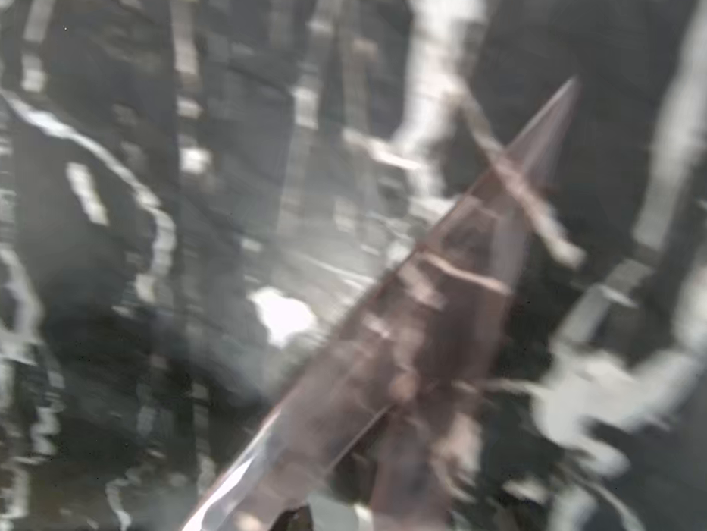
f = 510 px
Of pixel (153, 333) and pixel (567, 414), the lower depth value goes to pixel (567, 414).
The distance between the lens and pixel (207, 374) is 11 cm.
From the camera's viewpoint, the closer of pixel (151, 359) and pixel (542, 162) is pixel (542, 162).
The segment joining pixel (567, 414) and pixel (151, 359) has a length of 9 cm.
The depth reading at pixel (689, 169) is 7 cm.
